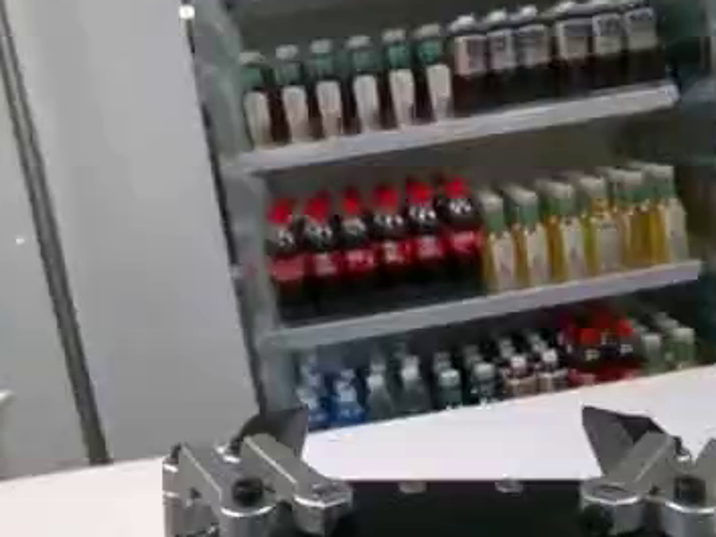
Question: Depth of the point at 546,450 from the viewer?
Answer: approx. 0.53 meters

Question: Could you estimate how far the point at 43,57 is from the camera?
Answer: approx. 1.89 meters

Question: Let me check the distance from the point at 564,29 to the point at 284,282.
Answer: approx. 0.77 meters

Question: how far between the point at 37,286 and the point at 435,13
Answer: approx. 1.35 meters

Question: Can you measure the point at 307,294 to the point at 546,450?
Answer: approx. 0.90 meters

Question: From this vantage point, how far off is the point at 284,282?
Answer: approx. 1.38 meters

